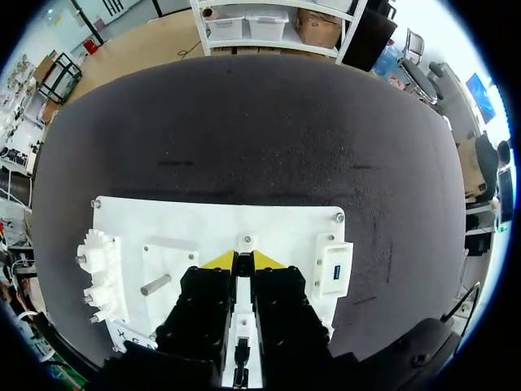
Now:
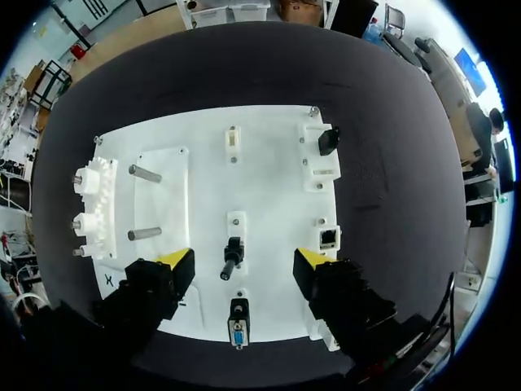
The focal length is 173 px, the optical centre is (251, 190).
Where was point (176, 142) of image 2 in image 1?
[184, 240]
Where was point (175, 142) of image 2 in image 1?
[183, 239]
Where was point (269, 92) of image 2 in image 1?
[291, 182]
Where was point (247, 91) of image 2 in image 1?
[267, 179]
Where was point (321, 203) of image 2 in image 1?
[323, 307]
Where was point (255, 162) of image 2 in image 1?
hidden
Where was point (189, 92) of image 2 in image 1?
[197, 168]
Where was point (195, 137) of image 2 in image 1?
[206, 239]
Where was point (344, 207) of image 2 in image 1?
[344, 304]
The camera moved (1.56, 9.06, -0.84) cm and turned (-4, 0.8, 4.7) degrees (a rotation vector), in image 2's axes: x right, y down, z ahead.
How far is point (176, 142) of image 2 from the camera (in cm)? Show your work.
In image 1: (184, 240)
Lens distortion: too large to triangulate
Depth: about 16.1 cm
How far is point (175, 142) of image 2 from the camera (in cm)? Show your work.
In image 1: (183, 239)
Lens distortion: too large to triangulate
Depth: about 16.1 cm
